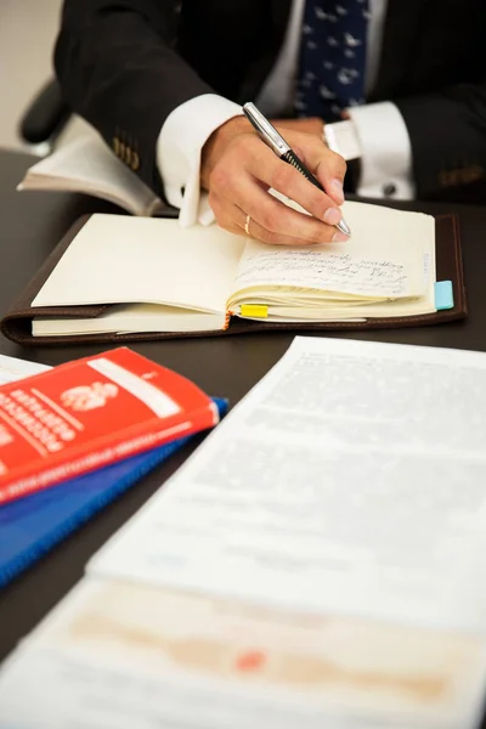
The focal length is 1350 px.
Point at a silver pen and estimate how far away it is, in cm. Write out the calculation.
Pixel: (284, 151)
Endpoints: (246, 103), (350, 236)
Apparent size = sqrt((350 - 246)^2 + (236 - 103)^2) = 169 px
Physical size: about 12.6 cm
Depth = focal length * physical size / apparent size = 1350 * 12.6 / 169 = 100.7 cm
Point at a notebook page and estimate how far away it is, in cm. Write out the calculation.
Pixel: (143, 264)
Endpoints: (51, 273), (238, 259)
Apparent size = sqrt((238 - 51)^2 + (273 - 259)^2) = 188 px
Physical size: about 13.8 cm
Depth = focal length * physical size / apparent size = 1350 * 13.8 / 188 = 99.1 cm
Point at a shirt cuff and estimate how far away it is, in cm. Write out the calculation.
Pixel: (188, 151)
Endpoints: (180, 222), (202, 95)
Apparent size = sqrt((202 - 180)^2 + (222 - 95)^2) = 129 px
Physical size: about 10.8 cm
Depth = focal length * physical size / apparent size = 1350 * 10.8 / 129 = 113.0 cm
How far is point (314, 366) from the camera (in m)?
0.89
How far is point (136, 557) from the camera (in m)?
0.73
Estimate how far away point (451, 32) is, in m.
1.31
